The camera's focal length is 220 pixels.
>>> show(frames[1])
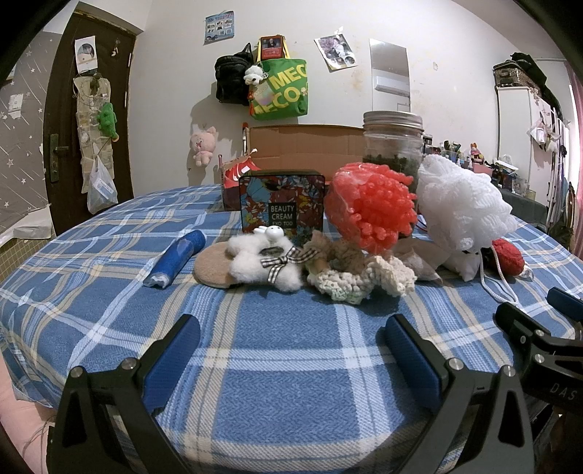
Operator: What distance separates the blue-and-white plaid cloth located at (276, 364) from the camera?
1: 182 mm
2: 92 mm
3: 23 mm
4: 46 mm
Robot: 2: 92 mm
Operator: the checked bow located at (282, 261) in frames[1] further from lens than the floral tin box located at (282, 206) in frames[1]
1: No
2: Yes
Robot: 1: No
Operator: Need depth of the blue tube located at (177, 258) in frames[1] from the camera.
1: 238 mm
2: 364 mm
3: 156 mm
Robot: 3: 156 mm
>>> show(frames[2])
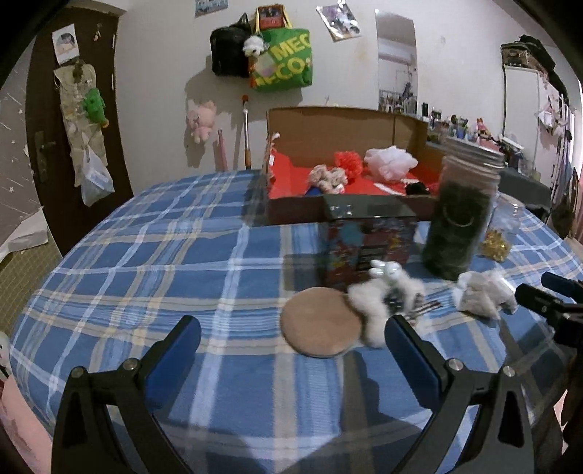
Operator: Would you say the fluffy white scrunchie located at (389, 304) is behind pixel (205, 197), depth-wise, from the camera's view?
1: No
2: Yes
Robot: 1: No
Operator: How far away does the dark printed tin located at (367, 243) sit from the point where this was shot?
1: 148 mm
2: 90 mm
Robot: 1: 148 mm
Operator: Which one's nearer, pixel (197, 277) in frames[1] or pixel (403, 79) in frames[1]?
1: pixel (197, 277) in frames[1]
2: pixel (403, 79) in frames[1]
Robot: 1: pixel (197, 277) in frames[1]
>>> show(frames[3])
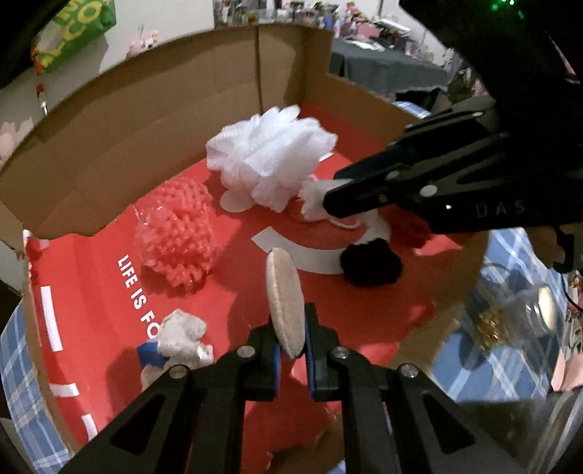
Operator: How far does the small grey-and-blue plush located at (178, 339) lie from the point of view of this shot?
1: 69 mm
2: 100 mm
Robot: 2: 100 mm
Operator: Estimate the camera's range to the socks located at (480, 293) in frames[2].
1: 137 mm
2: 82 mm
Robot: 1: 137 mm
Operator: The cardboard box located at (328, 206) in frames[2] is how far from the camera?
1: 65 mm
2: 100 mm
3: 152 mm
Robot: 3: 152 mm
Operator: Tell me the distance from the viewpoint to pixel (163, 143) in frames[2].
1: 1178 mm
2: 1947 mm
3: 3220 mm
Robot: 1: 1178 mm
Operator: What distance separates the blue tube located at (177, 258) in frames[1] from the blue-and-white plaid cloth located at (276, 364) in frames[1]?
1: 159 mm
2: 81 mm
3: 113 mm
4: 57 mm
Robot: 3: 113 mm
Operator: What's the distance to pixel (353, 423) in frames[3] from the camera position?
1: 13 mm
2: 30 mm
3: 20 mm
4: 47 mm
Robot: 4: 47 mm
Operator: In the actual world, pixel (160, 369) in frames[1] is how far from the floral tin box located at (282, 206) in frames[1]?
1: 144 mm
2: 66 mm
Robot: 1: 144 mm
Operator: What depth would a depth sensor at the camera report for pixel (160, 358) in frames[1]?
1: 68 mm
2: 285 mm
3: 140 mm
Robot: 1: 68 mm
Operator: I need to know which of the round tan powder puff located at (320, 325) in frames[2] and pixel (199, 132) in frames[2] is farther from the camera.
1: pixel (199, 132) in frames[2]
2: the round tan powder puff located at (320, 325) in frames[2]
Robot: 1: pixel (199, 132) in frames[2]
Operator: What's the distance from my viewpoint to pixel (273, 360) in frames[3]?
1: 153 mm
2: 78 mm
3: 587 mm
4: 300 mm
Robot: 2: 78 mm
